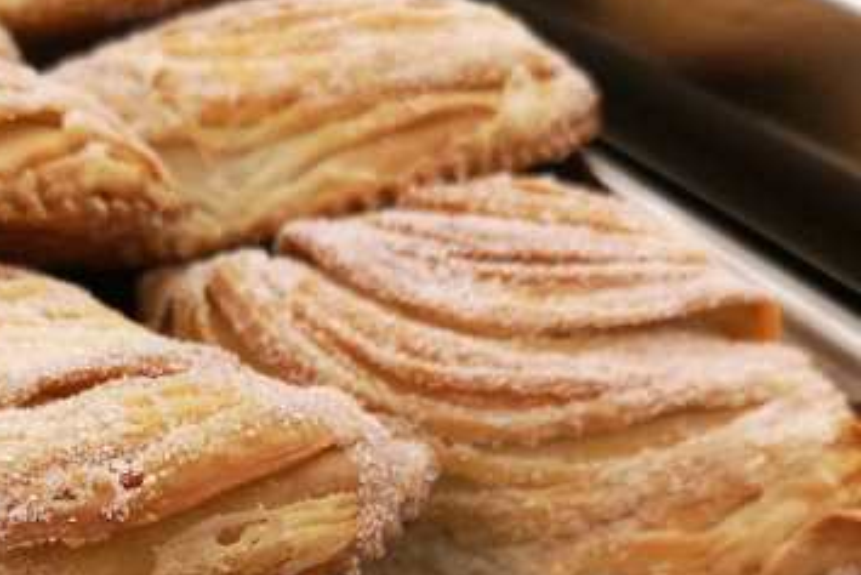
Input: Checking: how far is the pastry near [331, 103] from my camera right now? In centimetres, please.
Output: Maybe 49.2 centimetres.
